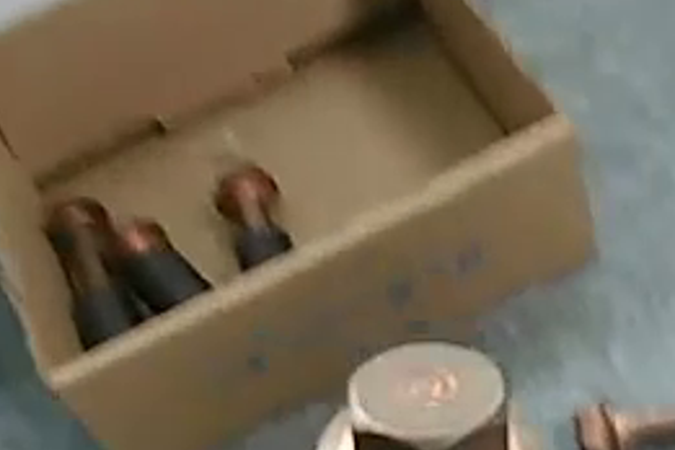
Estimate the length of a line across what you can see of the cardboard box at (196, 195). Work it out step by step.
True size ≈ 15.7 cm
Opposite edges: (5, 287), (505, 49)
Size in the image = √((505 - 5)² + (287 - 49)²) = 554 px
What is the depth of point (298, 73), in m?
0.42
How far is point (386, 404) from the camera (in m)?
0.11
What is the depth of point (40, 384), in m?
0.36
